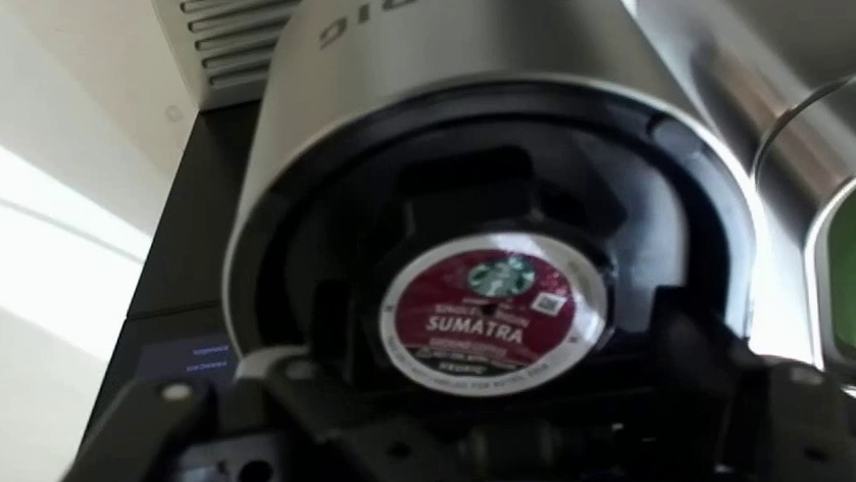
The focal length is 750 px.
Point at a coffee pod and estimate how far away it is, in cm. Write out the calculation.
Position in the image: (484, 333)
Endpoints: (379, 332), (607, 294)
Apparent size = sqrt((607 - 379)^2 + (332 - 294)^2) = 231 px
Real size: about 5.1 cm
Distance from the camera = focal length * real size / apparent size = 750 * 5.1 / 231 = 16.6 cm
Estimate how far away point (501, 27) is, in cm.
14.9
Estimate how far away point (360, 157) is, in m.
0.148
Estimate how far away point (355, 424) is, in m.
0.101
